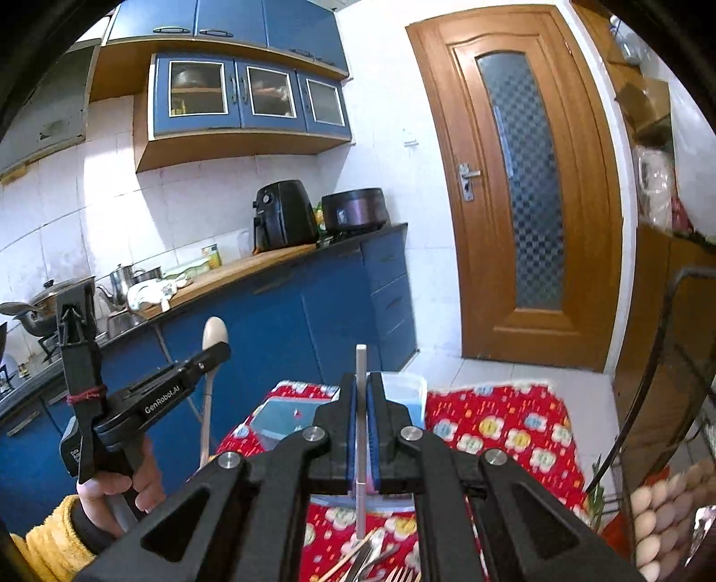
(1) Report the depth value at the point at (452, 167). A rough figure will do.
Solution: 113 centimeters from the camera.
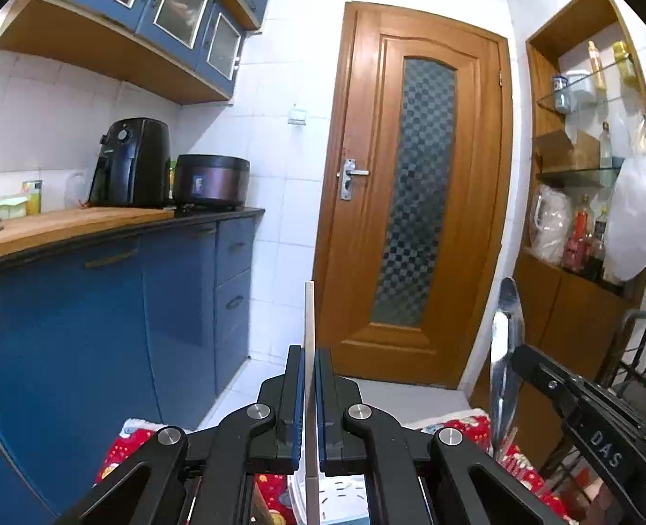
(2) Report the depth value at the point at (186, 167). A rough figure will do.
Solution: 98 centimeters from the camera.
